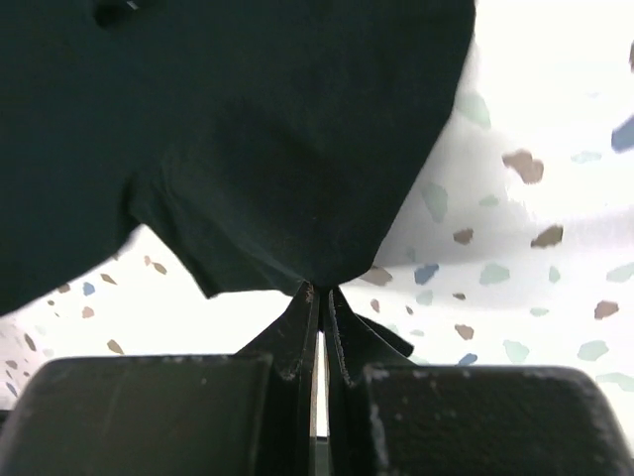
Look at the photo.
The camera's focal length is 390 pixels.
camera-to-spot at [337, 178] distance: 20.8 centimeters
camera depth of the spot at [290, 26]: 19.1 centimeters
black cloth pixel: [278, 130]
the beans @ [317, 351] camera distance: Beans not visible
